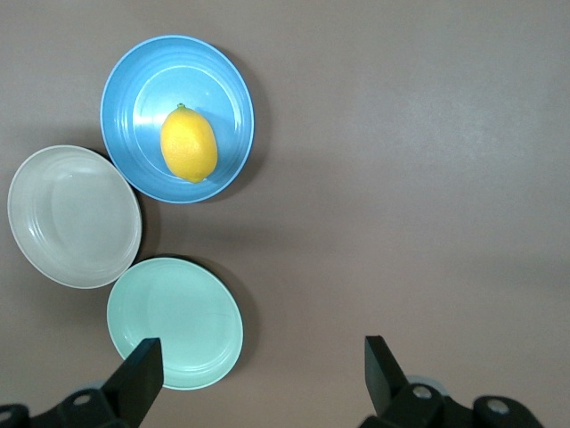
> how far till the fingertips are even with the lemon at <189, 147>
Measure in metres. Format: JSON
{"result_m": 0.231}
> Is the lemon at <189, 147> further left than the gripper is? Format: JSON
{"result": true}
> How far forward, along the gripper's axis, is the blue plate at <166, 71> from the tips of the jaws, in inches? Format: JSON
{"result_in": 11.3}
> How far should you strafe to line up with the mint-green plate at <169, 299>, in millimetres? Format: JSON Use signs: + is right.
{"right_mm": -151}
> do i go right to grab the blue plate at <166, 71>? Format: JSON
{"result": false}
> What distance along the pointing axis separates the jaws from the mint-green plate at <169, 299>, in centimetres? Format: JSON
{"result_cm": 31.1}
